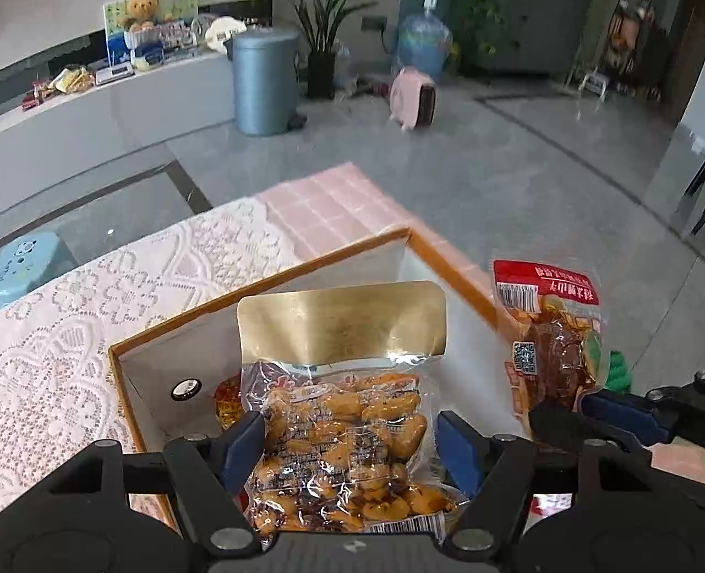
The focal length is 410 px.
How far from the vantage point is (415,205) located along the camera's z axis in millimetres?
1240

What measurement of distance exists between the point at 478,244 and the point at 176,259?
92.4 centimetres

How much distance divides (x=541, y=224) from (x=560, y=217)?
0.403 ft

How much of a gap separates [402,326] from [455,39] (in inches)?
103.75

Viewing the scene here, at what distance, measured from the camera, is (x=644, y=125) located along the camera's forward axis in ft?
8.398

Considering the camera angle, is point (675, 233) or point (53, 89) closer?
point (53, 89)

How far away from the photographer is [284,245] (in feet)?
1.388

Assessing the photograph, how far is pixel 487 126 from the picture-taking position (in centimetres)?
177.7

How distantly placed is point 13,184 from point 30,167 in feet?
0.297

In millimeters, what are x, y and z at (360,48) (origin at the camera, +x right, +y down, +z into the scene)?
(41, -1310, 1984)

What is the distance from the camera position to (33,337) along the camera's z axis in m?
0.311

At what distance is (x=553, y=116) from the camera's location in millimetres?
2087

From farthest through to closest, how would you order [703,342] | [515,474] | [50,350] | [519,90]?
[519,90] > [703,342] > [50,350] > [515,474]

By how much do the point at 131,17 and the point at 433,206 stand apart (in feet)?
4.454

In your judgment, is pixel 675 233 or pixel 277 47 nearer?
pixel 277 47

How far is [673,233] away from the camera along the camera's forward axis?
139.1 centimetres

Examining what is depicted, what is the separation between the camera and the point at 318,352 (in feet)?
0.503

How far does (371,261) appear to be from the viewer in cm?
27.9

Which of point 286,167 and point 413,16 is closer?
point 286,167

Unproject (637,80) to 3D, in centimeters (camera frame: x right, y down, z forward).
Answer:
(326.7, -249.5, 346.2)

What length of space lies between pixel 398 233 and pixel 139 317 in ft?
0.798

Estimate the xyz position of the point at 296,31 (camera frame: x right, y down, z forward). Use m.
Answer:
(-0.206, -0.954, 1.307)

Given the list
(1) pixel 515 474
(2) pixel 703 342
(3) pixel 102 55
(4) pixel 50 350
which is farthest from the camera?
(3) pixel 102 55
